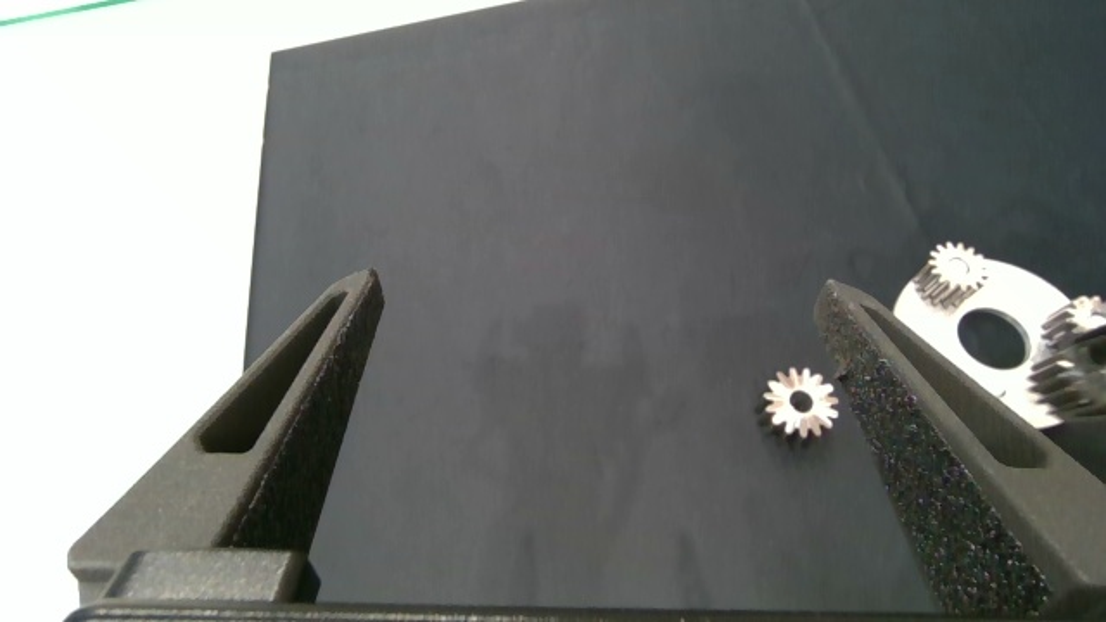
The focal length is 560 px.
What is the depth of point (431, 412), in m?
0.444
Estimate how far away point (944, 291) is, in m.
0.425
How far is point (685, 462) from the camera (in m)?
0.411
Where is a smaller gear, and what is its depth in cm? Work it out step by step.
Location: (800, 398)
Edge pixels: (769, 403), (837, 403)
Span in pixels = 837 − 769 = 68 px
Physical span ≈ 4.7 cm
Distance from the camera = focal length × physical span ÷ span in pixels = 560 × 4.7 ÷ 68 = 38.7 cm
